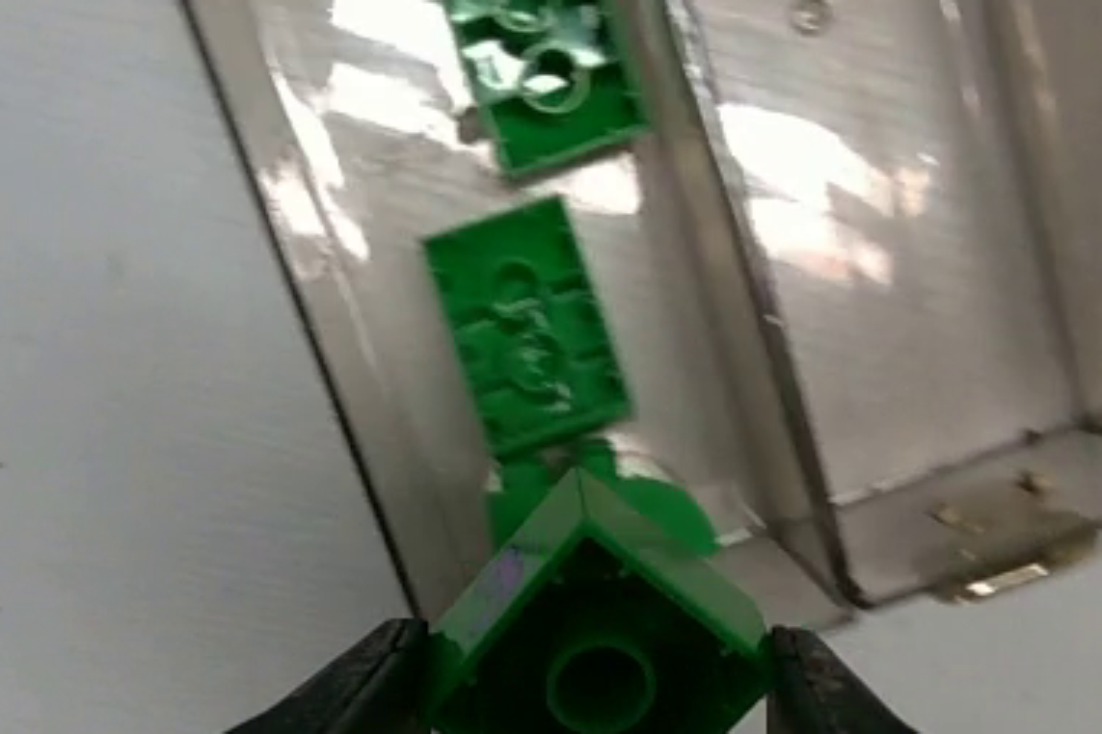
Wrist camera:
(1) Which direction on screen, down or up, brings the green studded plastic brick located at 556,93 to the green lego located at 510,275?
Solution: down
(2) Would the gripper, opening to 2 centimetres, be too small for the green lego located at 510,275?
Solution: Yep.
